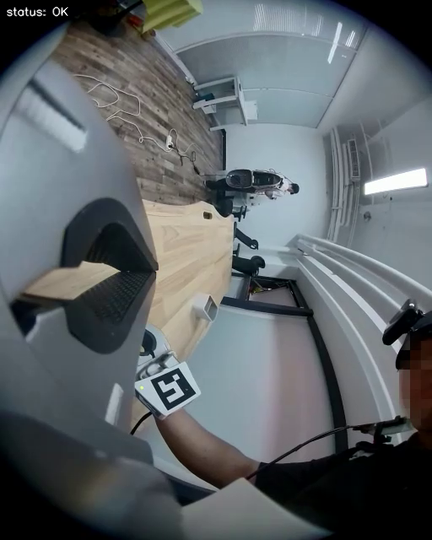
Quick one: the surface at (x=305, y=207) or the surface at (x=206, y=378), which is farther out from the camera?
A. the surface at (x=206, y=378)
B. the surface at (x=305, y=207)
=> B. the surface at (x=305, y=207)
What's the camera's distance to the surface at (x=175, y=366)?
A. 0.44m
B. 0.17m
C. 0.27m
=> B. 0.17m
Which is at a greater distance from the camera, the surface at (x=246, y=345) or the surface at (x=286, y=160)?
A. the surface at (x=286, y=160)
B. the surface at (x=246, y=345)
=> A. the surface at (x=286, y=160)
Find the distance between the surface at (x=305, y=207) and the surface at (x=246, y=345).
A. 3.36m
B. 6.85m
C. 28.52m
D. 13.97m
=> A. 3.36m
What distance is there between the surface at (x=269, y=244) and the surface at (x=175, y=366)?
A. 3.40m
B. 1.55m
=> A. 3.40m
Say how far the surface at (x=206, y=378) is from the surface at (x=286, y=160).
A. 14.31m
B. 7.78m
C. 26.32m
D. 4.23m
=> D. 4.23m
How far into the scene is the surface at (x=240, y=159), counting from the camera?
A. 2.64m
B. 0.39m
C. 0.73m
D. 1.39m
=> A. 2.64m
